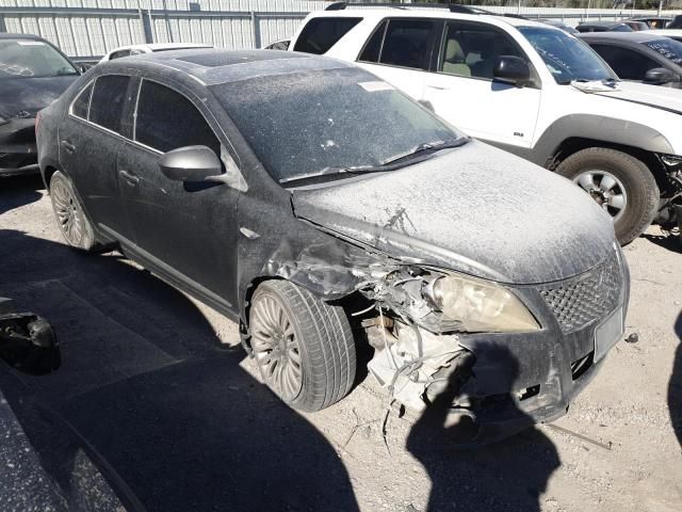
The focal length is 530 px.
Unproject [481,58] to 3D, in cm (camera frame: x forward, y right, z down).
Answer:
(553, 145, -204)

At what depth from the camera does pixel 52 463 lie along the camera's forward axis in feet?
4.54

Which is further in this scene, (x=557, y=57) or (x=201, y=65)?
(x=557, y=57)

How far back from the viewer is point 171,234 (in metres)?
3.38

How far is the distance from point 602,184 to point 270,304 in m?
3.51

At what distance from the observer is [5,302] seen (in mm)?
2010

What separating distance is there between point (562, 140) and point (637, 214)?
0.94m

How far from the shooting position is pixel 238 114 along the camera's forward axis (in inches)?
119

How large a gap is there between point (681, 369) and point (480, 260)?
1910 millimetres

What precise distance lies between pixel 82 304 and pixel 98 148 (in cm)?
116

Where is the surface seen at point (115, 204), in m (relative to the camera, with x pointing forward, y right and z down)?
(3.84, -1.62, -0.37)

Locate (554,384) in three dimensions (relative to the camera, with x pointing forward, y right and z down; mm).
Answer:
(2377, 950, 571)

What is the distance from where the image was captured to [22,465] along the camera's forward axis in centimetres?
133

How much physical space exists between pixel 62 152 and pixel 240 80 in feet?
6.51

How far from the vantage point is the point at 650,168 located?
474 cm

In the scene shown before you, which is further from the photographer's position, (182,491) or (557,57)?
(557,57)

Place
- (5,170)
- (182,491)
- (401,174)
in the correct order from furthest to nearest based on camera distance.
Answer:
1. (5,170)
2. (401,174)
3. (182,491)

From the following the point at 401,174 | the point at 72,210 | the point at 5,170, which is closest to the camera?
the point at 401,174

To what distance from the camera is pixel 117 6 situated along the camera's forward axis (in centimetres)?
1361

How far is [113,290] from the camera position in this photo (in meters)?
4.22

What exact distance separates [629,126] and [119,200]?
4172 mm

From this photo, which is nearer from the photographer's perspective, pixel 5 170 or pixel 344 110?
pixel 344 110

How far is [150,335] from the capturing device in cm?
362
